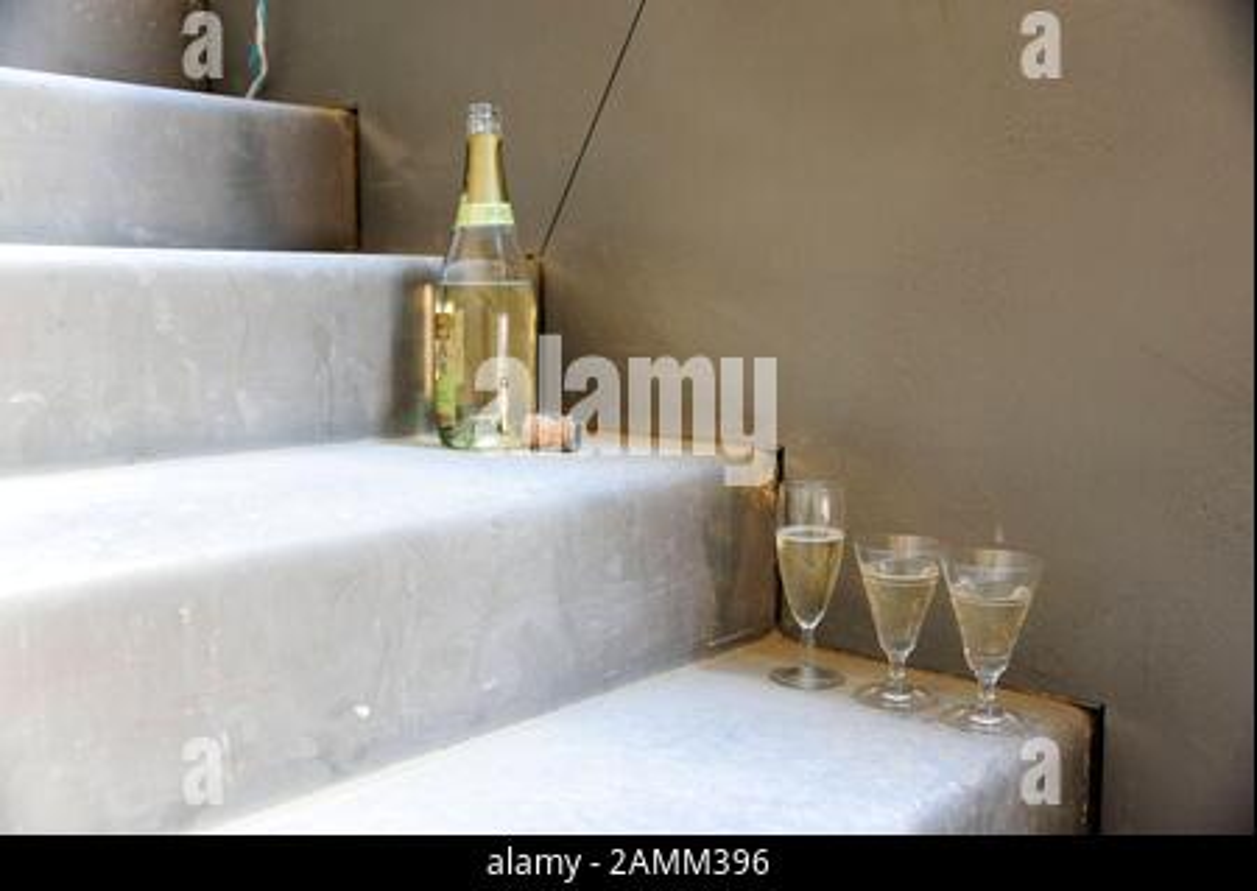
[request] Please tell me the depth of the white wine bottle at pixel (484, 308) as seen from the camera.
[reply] 1.71 m
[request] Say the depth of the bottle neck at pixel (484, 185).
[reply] 1.72 m
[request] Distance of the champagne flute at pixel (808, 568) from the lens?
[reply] 1.50 m
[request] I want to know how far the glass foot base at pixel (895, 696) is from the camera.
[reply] 1.49 m
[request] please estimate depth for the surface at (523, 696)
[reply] 1.43 m
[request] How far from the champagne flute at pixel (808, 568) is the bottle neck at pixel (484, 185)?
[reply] 0.49 m
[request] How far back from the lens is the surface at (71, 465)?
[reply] 1.50 m
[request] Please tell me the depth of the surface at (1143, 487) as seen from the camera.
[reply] 1.45 m
